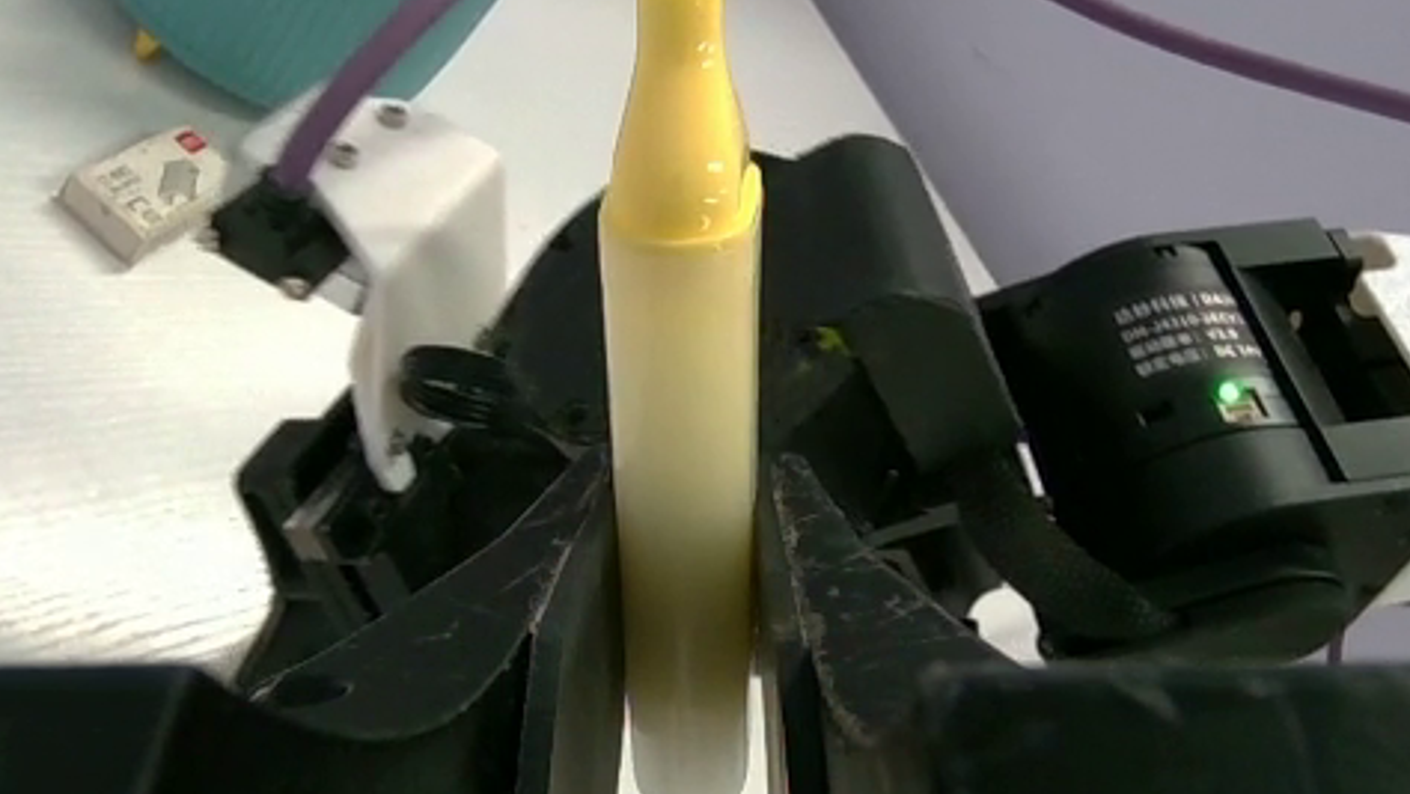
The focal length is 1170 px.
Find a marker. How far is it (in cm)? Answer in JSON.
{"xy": [682, 206], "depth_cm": 10.2}
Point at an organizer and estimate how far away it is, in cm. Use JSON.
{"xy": [260, 1], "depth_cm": 39.9}
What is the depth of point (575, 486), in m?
0.126
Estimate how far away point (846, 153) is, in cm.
17.6
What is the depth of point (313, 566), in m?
0.234
